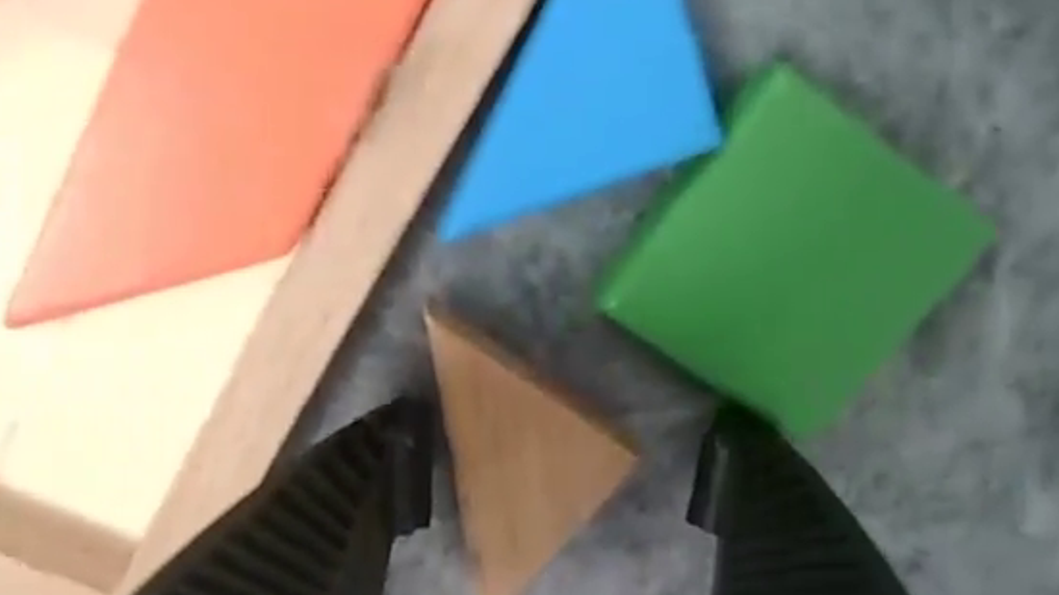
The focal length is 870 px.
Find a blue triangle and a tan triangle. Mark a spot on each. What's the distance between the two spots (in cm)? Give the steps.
Blue triangle: pixel (605, 103), depth ≈ 9.6 cm
Tan triangle: pixel (536, 463), depth ≈ 11.1 cm
Gap across the image ≈ 4.4 cm
Depth gap = 11.1 − 9.6 = 1.5 cm
Distance = √(gap across the image² + depth gap²) = √(4.4² + 1.5²) = 4.6 cm
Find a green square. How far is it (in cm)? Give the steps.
Pixel: (784, 262)
Opposite edges: (705, 378), (882, 145)
Span in pixels = √((882 − 705)² + (378 − 145)²) = 293 px
True span ≈ 3.4 cm
Distance from the camera = focal length × true span ÷ span in pixels = 870 × 3.4 ÷ 293 = 10.1 cm
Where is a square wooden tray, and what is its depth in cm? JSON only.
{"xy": [2, 549], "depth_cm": 10.9}
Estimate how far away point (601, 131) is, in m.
0.10
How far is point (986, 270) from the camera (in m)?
0.12
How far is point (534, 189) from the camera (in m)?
0.10
